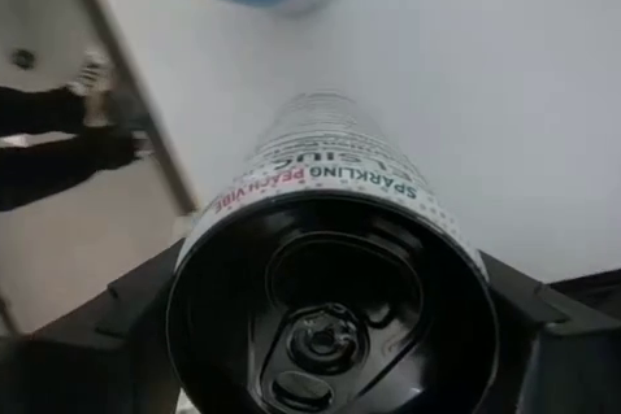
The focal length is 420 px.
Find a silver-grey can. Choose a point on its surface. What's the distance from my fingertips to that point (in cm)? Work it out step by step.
Where the fingertips would meet: at (295, 254), depth ≈ 10.9 cm
Silver-grey can: at (331, 270), depth ≈ 7.8 cm
Forward = object depth - fingertip depth = 7.8 - 10.9 = -3.1 cm
Right of the fingertips ≈ 0.4 cm
Down from the fingertips ≈ -0.2 cm
Distance = sqrt(forward^2 + right^2 + down^2) = sqrt((-3.1)^2 + 0.4^2 + (-0.2)^2) = 3.1 cm
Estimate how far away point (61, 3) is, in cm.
123.0
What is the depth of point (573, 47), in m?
0.202
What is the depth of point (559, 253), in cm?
22.8
